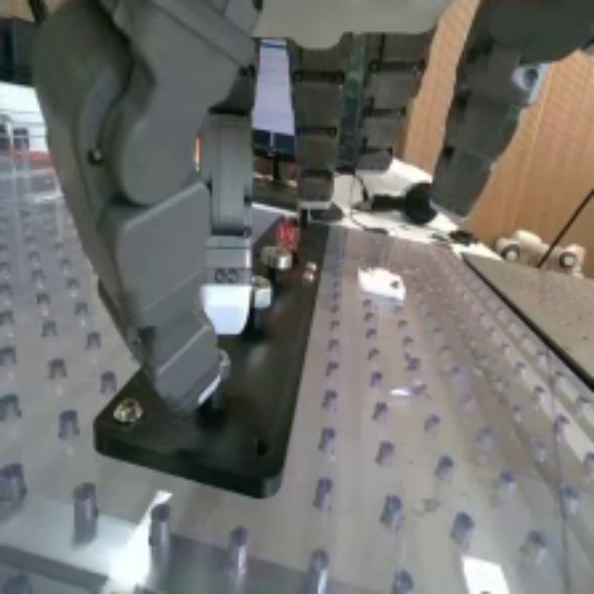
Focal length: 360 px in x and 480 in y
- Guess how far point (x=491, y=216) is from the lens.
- I'd say 257.3 centimeters.
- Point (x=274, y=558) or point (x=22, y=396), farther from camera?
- The more distant is point (x=22, y=396).
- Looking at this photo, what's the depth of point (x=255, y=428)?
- Close to 13.9 centimeters.
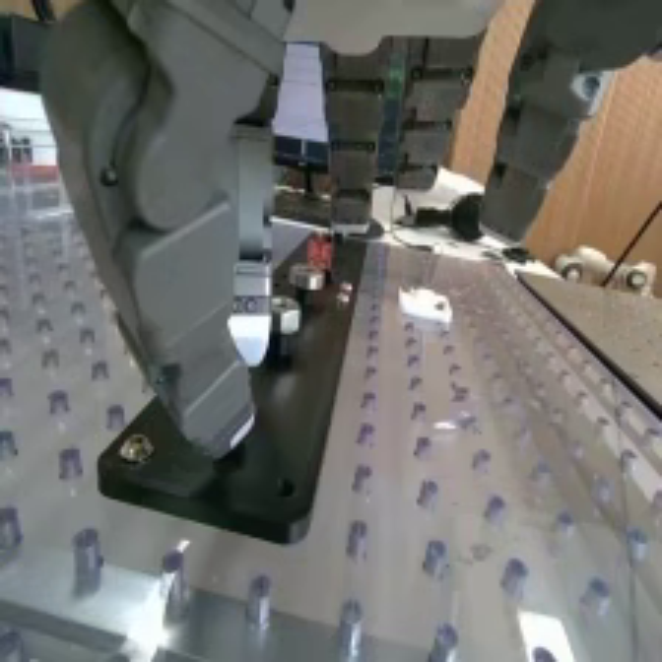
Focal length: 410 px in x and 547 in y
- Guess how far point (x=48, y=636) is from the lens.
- I'd say 9.2 centimeters.
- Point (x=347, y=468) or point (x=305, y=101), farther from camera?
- The more distant is point (x=305, y=101).
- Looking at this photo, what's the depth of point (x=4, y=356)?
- Close to 18.2 centimeters.
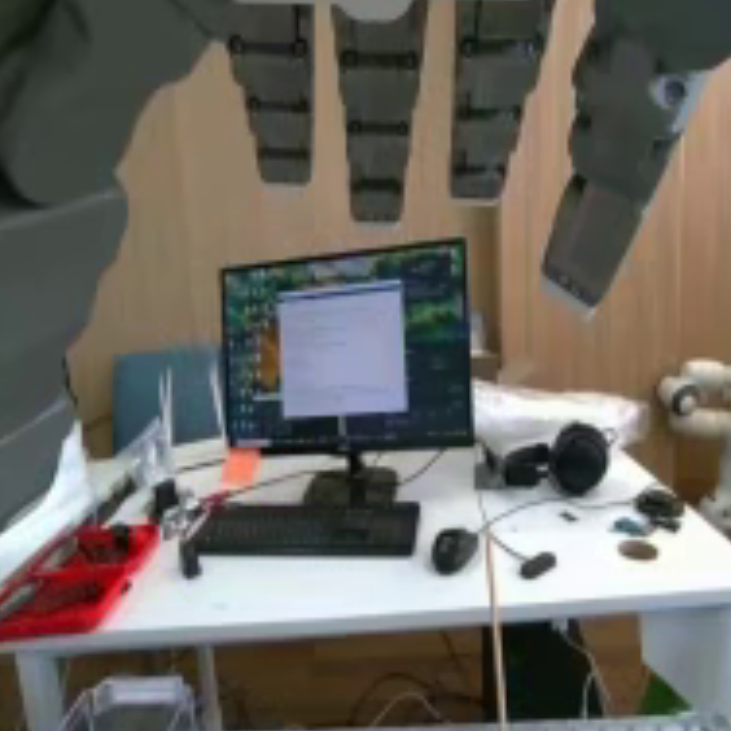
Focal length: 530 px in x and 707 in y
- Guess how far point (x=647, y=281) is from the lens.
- I'd say 256.3 centimeters.
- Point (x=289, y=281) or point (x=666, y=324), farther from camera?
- The more distant is point (x=666, y=324).
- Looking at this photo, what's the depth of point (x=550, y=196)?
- Close to 251.5 centimeters.
